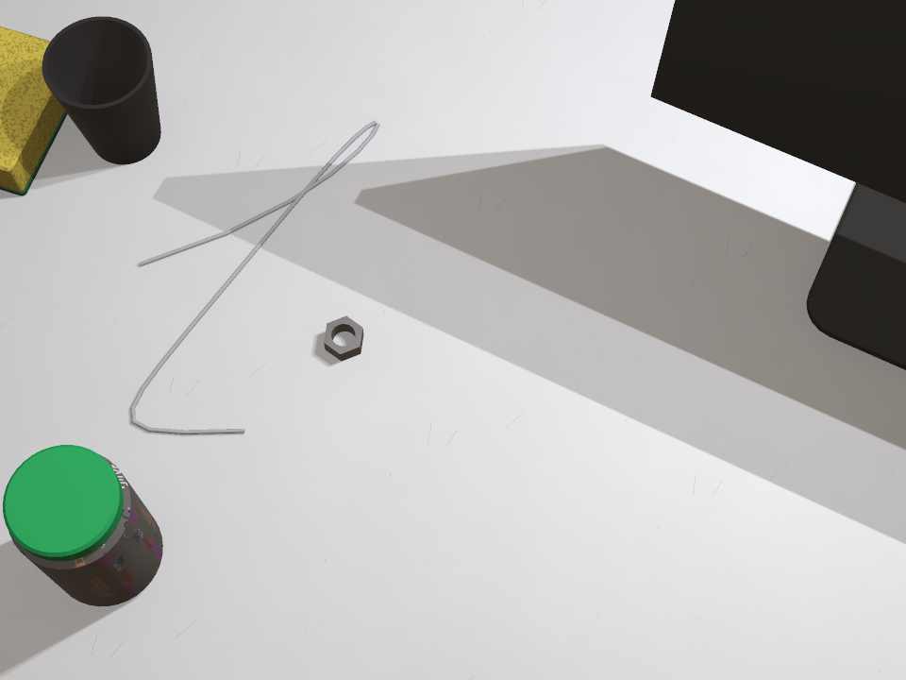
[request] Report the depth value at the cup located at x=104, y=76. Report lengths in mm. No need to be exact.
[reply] Approx. 1030 mm.
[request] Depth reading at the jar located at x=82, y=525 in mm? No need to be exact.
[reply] Approx. 805 mm.
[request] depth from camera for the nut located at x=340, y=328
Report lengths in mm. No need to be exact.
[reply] Approx. 987 mm.
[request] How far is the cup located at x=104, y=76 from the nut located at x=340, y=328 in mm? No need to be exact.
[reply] Approx. 261 mm.
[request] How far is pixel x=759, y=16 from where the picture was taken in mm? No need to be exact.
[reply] Approx. 860 mm.
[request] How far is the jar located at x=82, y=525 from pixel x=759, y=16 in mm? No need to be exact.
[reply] Approx. 510 mm.
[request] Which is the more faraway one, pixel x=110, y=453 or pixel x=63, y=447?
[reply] Pixel x=110, y=453.
